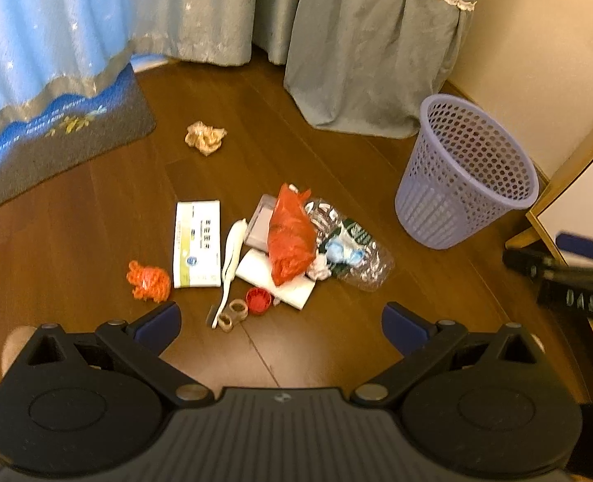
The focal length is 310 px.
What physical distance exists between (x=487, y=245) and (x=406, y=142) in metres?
0.307

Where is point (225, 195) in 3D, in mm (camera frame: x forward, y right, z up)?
(526, -125, 80)

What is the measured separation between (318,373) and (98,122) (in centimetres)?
69.9

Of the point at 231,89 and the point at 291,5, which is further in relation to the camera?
the point at 231,89

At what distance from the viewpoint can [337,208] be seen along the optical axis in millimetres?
547

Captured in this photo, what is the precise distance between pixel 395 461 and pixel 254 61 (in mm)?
916

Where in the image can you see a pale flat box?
[261, 223]

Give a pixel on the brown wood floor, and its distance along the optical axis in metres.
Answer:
(84, 223), 0.453 metres

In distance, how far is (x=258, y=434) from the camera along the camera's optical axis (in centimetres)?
5.0

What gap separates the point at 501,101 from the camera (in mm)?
621

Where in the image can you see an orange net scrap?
(149, 281)

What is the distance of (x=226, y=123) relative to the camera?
616 millimetres

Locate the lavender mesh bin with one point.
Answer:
(469,182)

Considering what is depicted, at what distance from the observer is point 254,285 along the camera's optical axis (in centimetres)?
44.9

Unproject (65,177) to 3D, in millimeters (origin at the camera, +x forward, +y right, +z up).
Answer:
(490, -476, 129)

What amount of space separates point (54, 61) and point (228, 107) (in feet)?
1.475

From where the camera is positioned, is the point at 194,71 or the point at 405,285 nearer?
the point at 405,285

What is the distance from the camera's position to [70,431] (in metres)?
0.039

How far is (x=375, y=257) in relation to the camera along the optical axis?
47.5cm

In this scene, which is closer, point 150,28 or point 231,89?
point 150,28

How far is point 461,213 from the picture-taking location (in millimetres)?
391

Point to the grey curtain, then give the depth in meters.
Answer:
[373,58], 0.520 meters

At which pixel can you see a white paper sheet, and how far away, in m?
[290,287], 0.432 m
